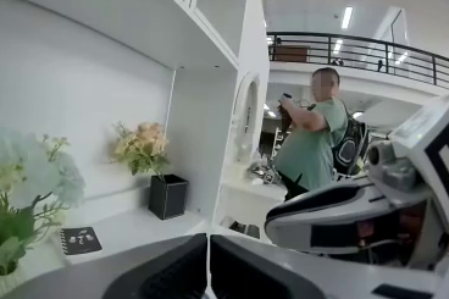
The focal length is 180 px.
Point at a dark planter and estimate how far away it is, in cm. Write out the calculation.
Position in the image: (166, 194)
Endpoints: (149, 197), (186, 197)
Size in pixels = 186 - 149 = 37 px
Physical size ≈ 11.7 cm
Distance = focal length × physical size / size in pixels = 180 × 11.7 / 37 = 56.9 cm
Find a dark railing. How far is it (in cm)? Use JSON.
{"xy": [334, 49], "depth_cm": 366.7}
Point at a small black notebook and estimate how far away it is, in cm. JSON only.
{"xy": [79, 241], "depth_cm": 33.4}
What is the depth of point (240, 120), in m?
1.340
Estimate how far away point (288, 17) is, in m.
4.323
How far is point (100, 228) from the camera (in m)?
0.409
